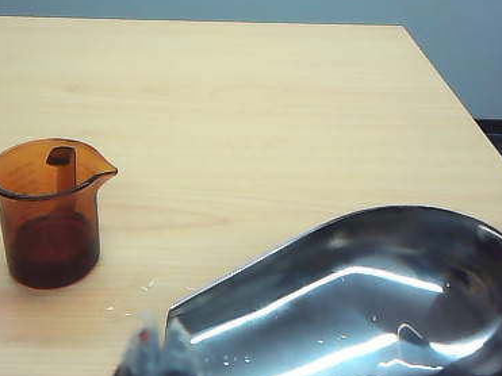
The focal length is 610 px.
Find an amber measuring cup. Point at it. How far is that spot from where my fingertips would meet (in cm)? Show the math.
Where the fingertips would meet: pixel (162, 340), depth ≈ 9.6 cm
Amber measuring cup: pixel (45, 183), depth ≈ 35.2 cm
Ahead = object depth - fingertip depth = 35.2 - 9.6 = 25.6 cm
Right of the fingertips ≈ -9.1 cm
Down from the fingertips ≈ 1.0 cm
Straight-line distance = √(ahead² + right² + down²) = √(25.6² + (-9.1)² + 1.0²) = 27.2 cm
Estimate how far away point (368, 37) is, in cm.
68.9
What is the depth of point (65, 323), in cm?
30.7
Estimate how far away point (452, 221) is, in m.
0.304
